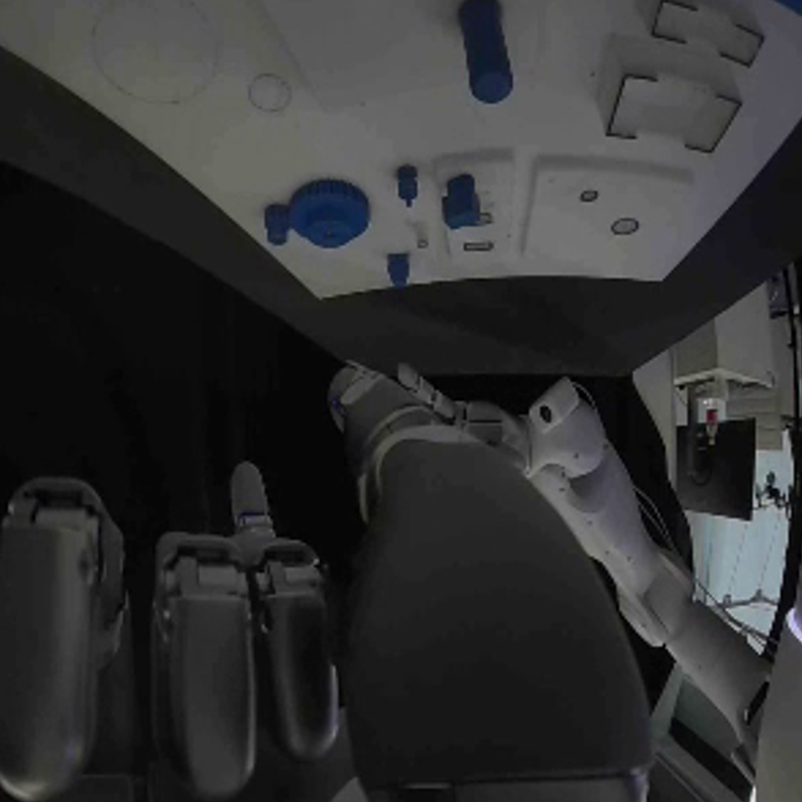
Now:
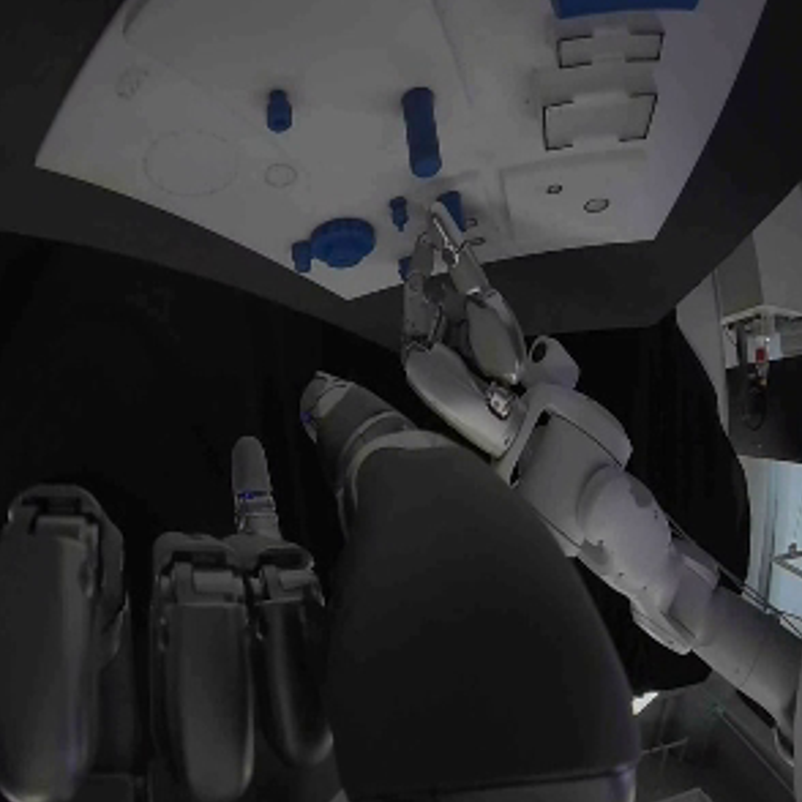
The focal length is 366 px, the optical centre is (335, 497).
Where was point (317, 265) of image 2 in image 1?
[295, 240]
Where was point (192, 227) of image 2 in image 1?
[145, 157]
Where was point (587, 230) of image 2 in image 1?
[604, 256]
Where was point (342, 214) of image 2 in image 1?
[335, 173]
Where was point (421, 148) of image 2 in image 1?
[489, 60]
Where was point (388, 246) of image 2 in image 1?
[384, 230]
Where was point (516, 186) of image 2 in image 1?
[549, 182]
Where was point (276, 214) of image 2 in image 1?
[253, 156]
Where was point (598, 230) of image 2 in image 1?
[615, 259]
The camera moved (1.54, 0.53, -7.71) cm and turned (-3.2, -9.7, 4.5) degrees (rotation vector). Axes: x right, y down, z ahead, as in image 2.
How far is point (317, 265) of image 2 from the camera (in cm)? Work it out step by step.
Match in image 1: (295, 240)
Lens distortion: too large to triangulate
Depth by eye ≈ 36.8 cm
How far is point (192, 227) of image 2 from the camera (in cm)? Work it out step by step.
Match in image 1: (145, 157)
Lens distortion: too large to triangulate
Depth by eye ≈ 26.8 cm
